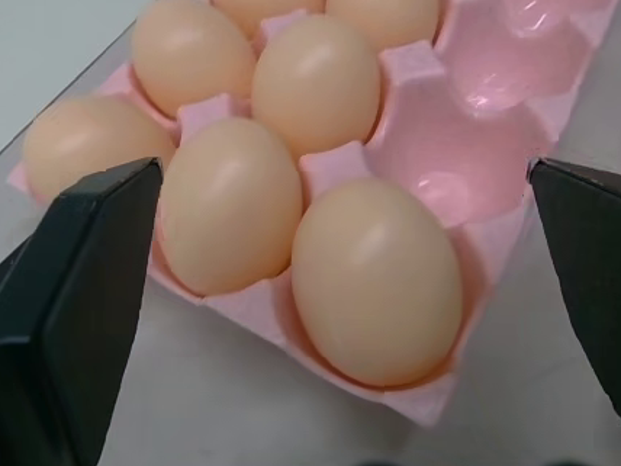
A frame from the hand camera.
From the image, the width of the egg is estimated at 3.8 cm.
